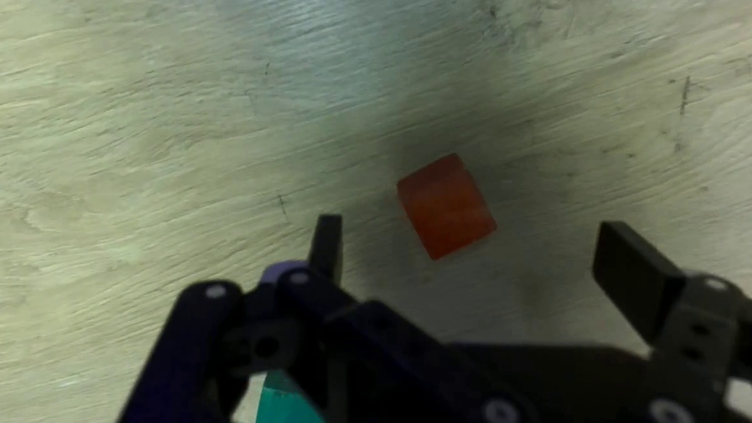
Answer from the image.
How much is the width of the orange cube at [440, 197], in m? 0.037
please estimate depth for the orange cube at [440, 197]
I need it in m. 0.237
